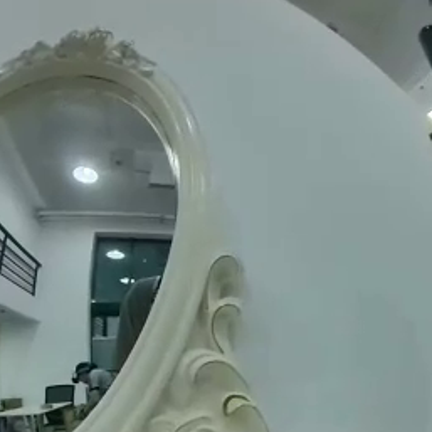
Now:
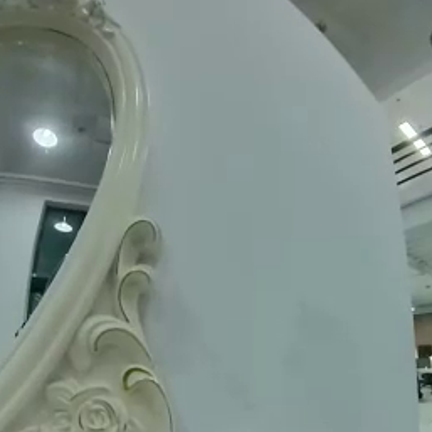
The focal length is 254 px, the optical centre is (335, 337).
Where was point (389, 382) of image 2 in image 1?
out of view
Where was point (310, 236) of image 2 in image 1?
[372, 247]
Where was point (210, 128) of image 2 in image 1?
[265, 153]
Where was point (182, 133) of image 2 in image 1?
[240, 162]
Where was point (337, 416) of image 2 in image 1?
[412, 420]
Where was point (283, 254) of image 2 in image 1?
[351, 269]
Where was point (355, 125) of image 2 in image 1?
[395, 126]
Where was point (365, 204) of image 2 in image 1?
[418, 205]
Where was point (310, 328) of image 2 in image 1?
[382, 338]
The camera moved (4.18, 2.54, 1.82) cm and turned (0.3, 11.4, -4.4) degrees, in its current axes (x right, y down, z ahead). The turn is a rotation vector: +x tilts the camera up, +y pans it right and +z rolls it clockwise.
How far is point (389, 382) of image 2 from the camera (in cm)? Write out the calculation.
Same point in image 1: out of view, so can't triangulate
Depth by eye ≈ 68.9 cm
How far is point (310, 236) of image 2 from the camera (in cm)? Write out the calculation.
Same point in image 1: (372, 247)
Lens distortion: too large to triangulate
Depth by eye ≈ 50.6 cm
